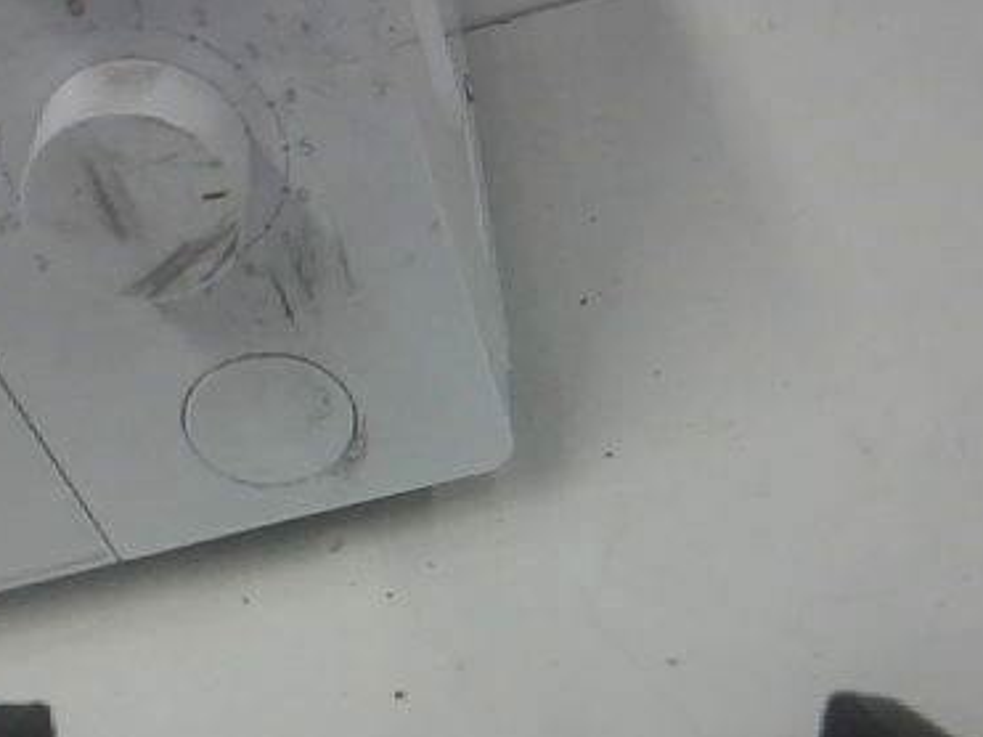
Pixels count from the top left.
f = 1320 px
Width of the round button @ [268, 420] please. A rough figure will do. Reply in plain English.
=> To fit around the round button @ [268, 420], the fingers should spread 36 mm.
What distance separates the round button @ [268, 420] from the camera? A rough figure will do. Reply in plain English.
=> Looking through the camera, the round button @ [268, 420] is about 271 mm away.
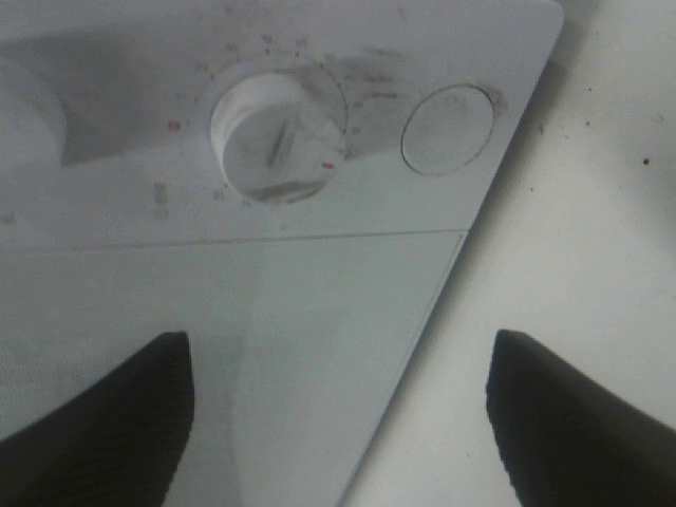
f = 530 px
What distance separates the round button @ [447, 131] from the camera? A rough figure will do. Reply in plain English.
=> Looking through the camera, the round button @ [447, 131] is about 184 mm away.
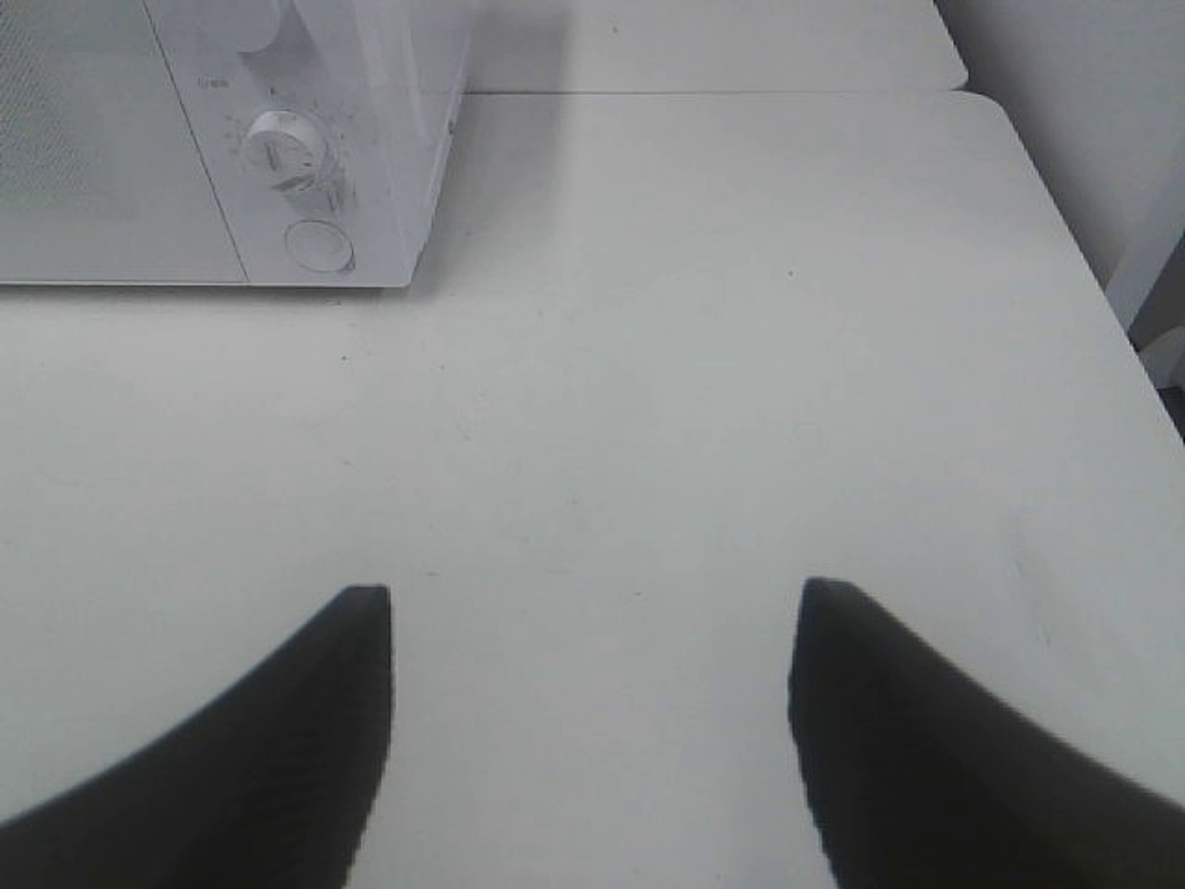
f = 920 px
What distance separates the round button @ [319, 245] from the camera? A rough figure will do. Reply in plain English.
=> Looking through the camera, the round button @ [319, 245] is about 508 mm away.
